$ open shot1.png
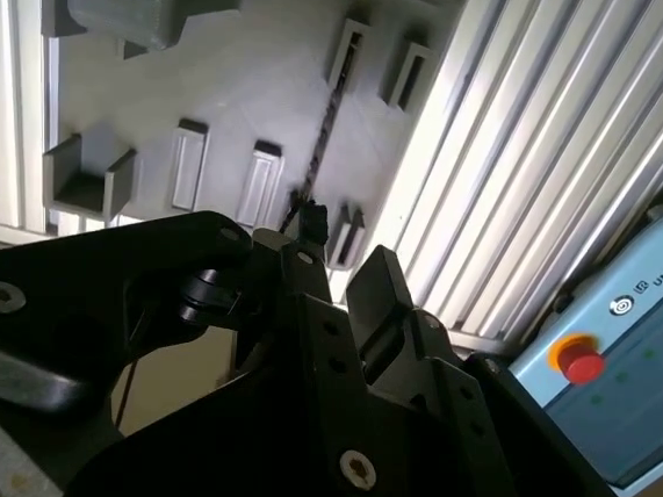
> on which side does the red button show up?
right
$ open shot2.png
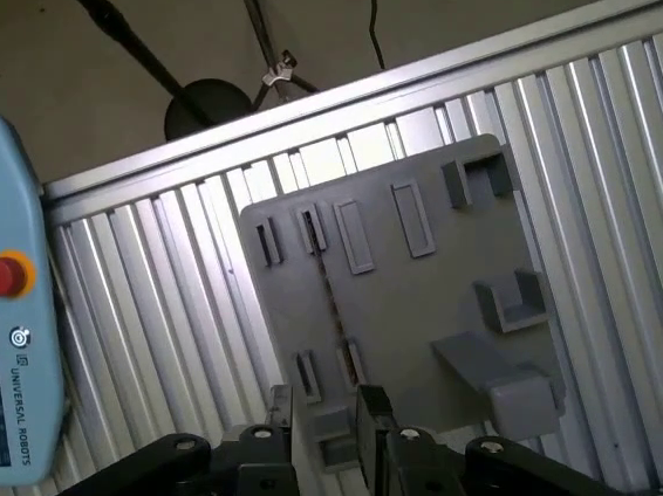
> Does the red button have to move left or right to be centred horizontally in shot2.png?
right
